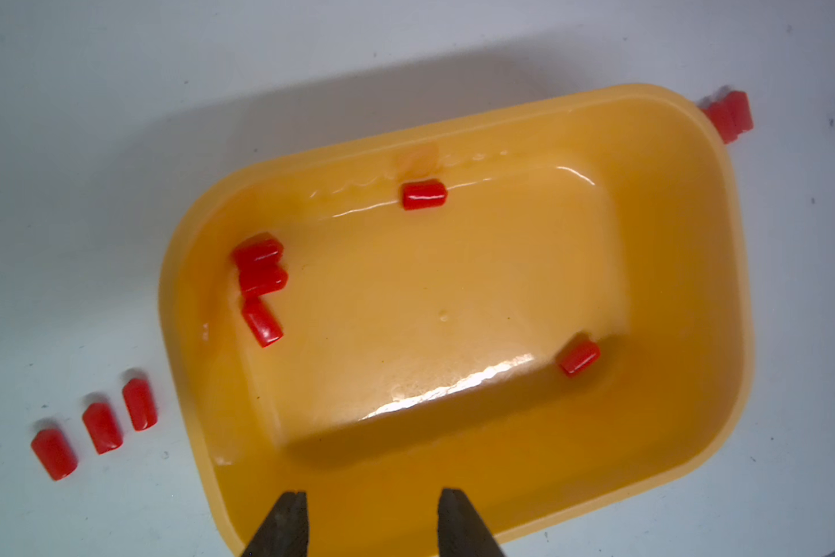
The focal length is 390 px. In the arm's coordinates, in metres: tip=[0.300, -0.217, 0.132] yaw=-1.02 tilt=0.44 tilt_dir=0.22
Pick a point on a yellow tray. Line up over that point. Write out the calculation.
Yellow tray: pixel (410, 394)
Spot straight below the gripper: (344, 376)
Gap right in the picture: about 0.037 m
Gap up in the picture: about -0.011 m
Picture right, in the arm's axes = (cos(yaw), sin(yaw)) = (cos(-1.02), sin(-1.02)) = (0.523, -0.852)
Picture up, in the arm's axes = (-sin(yaw), cos(yaw)) = (0.852, 0.523)
Move = gap right * picture right + gap up * picture up = 0.037 * (0.523, -0.852) + (-0.011) * (0.852, 0.523) = (0.010, -0.037) m
Target = tip + move = (0.300, -0.217) + (0.010, -0.037) = (0.310, -0.254) m
Distance to move = sqrt(0.010^2 + (-0.037)^2) = 0.038 m
Lined up already (within 0.02 m)? 0.038 >= 0.02, so no
